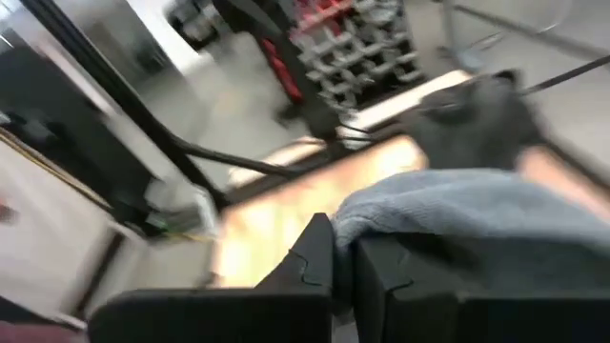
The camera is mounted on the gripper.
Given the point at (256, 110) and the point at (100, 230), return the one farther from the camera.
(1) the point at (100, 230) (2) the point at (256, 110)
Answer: 2
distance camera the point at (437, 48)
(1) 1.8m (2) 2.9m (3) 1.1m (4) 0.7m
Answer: 2
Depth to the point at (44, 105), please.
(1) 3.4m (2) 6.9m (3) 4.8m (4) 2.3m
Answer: 4
